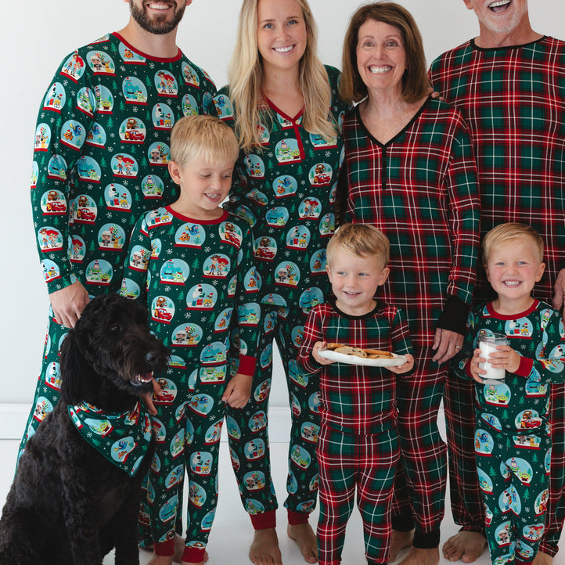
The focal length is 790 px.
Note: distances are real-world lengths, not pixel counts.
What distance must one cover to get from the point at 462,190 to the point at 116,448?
4.29 feet

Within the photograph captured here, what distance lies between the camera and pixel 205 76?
274 centimetres

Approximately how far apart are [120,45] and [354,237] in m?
0.99

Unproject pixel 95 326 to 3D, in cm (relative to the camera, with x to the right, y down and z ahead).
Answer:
(-51, 12, 218)

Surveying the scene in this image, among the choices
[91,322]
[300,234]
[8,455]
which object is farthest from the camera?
[8,455]

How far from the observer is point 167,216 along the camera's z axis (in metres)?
2.39

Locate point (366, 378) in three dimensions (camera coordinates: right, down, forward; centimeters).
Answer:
(25, 29, 237)

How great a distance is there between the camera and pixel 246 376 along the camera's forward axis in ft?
8.31

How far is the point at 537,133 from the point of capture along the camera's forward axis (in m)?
2.57

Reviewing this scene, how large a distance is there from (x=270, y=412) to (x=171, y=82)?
1830 millimetres

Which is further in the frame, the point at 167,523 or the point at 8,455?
the point at 8,455

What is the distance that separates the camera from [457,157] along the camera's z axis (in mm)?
2503

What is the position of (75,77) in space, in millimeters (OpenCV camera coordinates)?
(-639, -633, 2453)

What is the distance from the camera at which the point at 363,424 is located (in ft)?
7.76

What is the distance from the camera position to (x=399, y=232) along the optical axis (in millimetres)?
2534

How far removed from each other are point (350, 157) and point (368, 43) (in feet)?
1.21

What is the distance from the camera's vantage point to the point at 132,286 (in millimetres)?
2443

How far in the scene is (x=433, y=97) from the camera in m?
2.56

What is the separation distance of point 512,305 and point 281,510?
4.43ft

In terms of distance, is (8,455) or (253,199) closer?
(253,199)

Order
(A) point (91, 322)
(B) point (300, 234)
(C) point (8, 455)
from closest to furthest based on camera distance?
(A) point (91, 322), (B) point (300, 234), (C) point (8, 455)

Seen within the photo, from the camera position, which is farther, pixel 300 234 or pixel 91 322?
pixel 300 234

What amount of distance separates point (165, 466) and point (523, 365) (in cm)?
115
